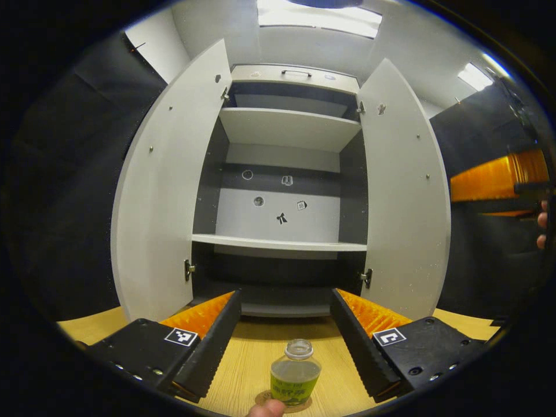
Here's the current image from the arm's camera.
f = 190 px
(1) Please give distance of the spot at column 150, row 313 from the cabinet at column 288, row 191. [mm] Leave out the unit.
Solution: 623
(2) Could you estimate how far the cabinet at column 288, row 191 is from the camera (mm)? Leave out the unit.
Solution: 705
(3) Which is at less depth: the spot at column 150, row 313 or the spot at column 229, row 259?
Solution: spot at column 150, row 313
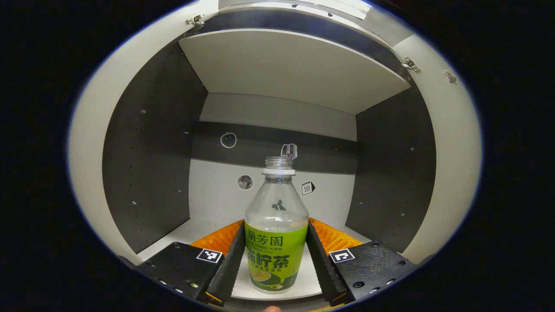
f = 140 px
(4) Please give distance of the spot at column 381, row 207 from the bottle at column 276, row 243. [mm] Leave out the unit.
Solution: 295
(5) Could you estimate how far the bottle at column 276, row 243 is from the camera (mm)? Leave out the unit.
Solution: 90
(6) Which is at less depth: the spot at column 298, row 175 or the spot at column 228, row 70?
Solution: spot at column 228, row 70
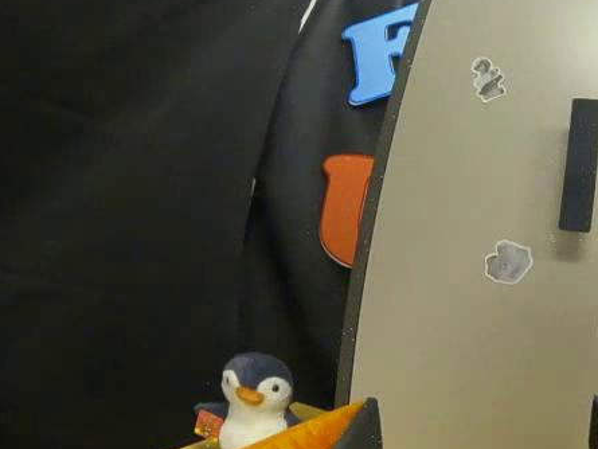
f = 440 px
(7) Please give distance of the toy penguin at column 255, row 401 from the spot at column 246, row 254. [mm] Leave out the unit.
Solution: 538
(8) Could you estimate how far the spot at column 156, row 321 is from the camera (mm)? Leave out the unit.
Solution: 865
(9) Which is at less depth: the spot at column 182, row 387 or the spot at column 382, row 293?
Solution: spot at column 382, row 293
